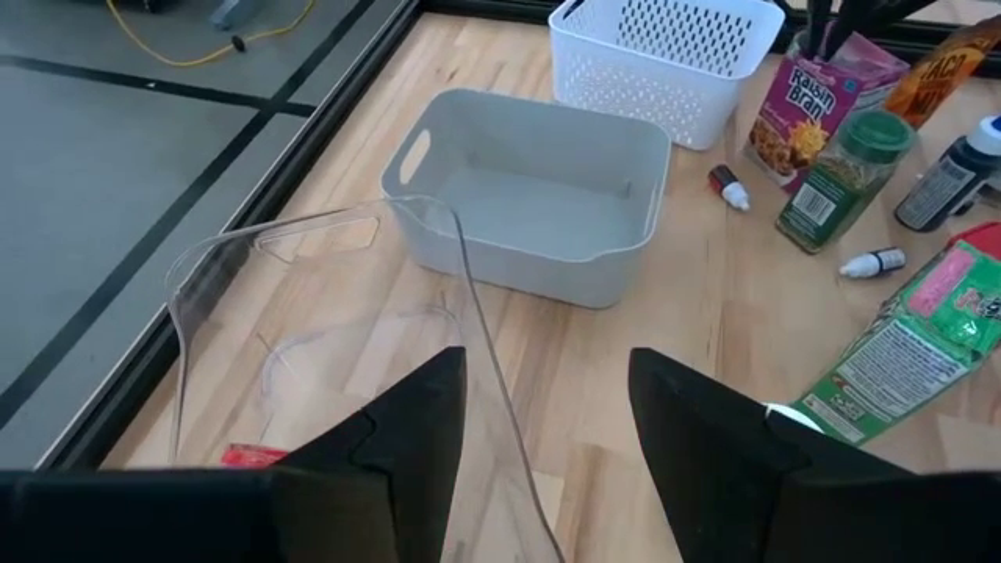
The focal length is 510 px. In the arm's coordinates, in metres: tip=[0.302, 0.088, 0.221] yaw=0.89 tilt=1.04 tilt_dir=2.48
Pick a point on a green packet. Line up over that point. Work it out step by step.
Green packet: pixel (929, 338)
Spot straight below the gripper: below the image
Error right in the image ≈ 0.186 m
Error up in the image ≈ 0.076 m
Image right, in the arm's axes = (cos(yaw), sin(yaw)) = (cos(0.89), sin(0.89)) = (0.629, 0.777)
Image up, in the arm's axes = (-sin(yaw), cos(yaw)) = (-0.777, 0.629)
Move = error right · image right + error up · image up = 0.186 · (0.629, 0.777) + 0.076 · (-0.777, 0.629) = (0.058, 0.192) m
Target = tip + move = (0.302, 0.088) + (0.058, 0.192) = (0.360, 0.280) m
Distance to move = √(0.058² + 0.192²) = 0.201 m
Lined up already (within 0.02 m)? 0.201 ≥ 0.02, so no
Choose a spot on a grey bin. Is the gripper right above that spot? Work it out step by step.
Grey bin: pixel (548, 171)
Spot straight below the gripper: below the image
Error right in the image ≈ 0.022 m
Error up in the image ≈ 0.316 m
Image right, in the arm's axes = (cos(yaw), sin(yaw)) = (cos(0.89), sin(0.89)) = (0.629, 0.777)
Image up, in the arm's axes = (-sin(yaw), cos(yaw)) = (-0.777, 0.629)
Move = error right · image right + error up · image up = 0.022 · (0.629, 0.777) + 0.316 · (-0.777, 0.629) = (-0.232, 0.216) m
Target = tip + move = (0.302, 0.088) + (-0.232, 0.216) = (0.070, 0.304) m
Distance to move = √((-0.232)² + 0.216²) = 0.317 m
Lined up (within 0.02 m)? 0.317 ≥ 0.02, so no
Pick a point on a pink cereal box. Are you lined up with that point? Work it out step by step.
Pink cereal box: pixel (821, 91)
Spot straight below the gripper: below the image
Error right in the image ≈ 0.232 m
Error up in the image ≈ 0.310 m
Image right, in the arm's axes = (cos(yaw), sin(yaw)) = (cos(0.89), sin(0.89)) = (0.629, 0.777)
Image up, in the arm's axes = (-sin(yaw), cos(yaw)) = (-0.777, 0.629)
Move = error right · image right + error up · image up = 0.232 · (0.629, 0.777) + 0.310 · (-0.777, 0.629) = (-0.095, 0.375) m
Target = tip + move = (0.302, 0.088) + (-0.095, 0.375) = (0.207, 0.463) m
Distance to move = √((-0.095)² + 0.375²) = 0.387 m
Lined up (within 0.02 m)? 0.387 ≥ 0.02, so no
